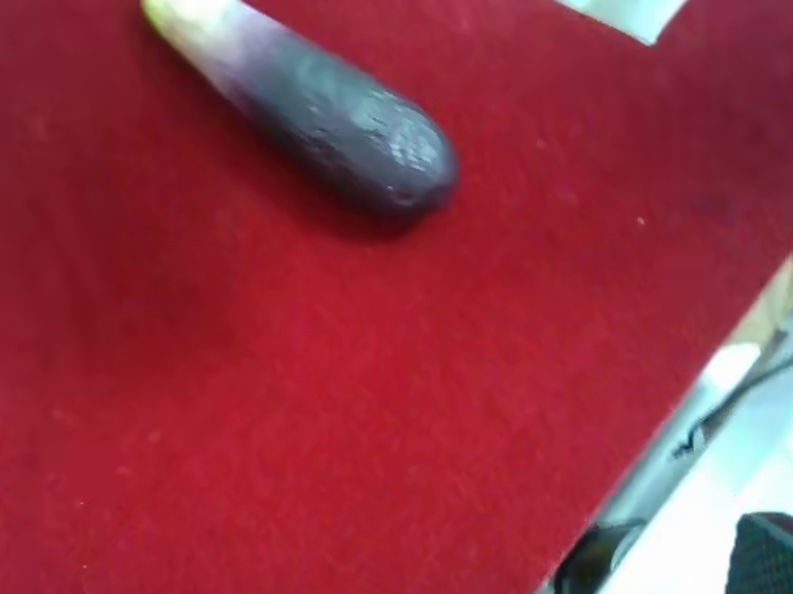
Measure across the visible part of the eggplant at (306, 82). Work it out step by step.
Actual span ≈ 3.8 cm
Opposite edges: (268, 134), (328, 53)
Span in the image = √((328 - 268)² + (134 - 53)²) = 101 px
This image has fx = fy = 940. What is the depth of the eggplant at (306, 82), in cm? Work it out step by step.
Distance from the camera = focal length · actual span / span in the image = 940 · 3.8 / 101 = 35.4 cm
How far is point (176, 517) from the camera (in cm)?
35.6
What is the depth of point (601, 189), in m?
0.41
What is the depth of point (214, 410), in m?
0.37
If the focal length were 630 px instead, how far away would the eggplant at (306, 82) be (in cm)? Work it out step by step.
Distance from the camera = focal length · actual span / span in the image = 630 · 3.8 / 101 = 23.7 cm
